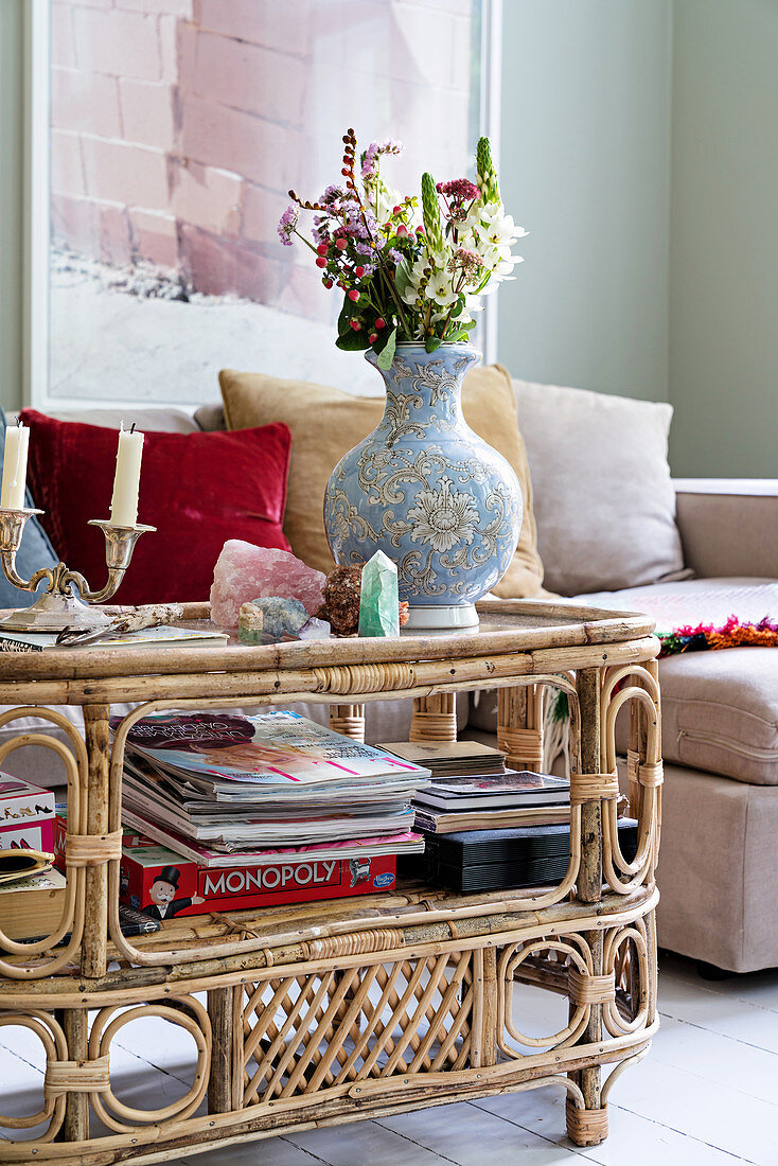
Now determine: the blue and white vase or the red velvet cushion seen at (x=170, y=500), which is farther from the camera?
red velvet cushion
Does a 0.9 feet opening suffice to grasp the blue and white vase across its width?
Yes.
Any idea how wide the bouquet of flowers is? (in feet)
0.8
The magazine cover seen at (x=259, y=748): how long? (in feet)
1.0
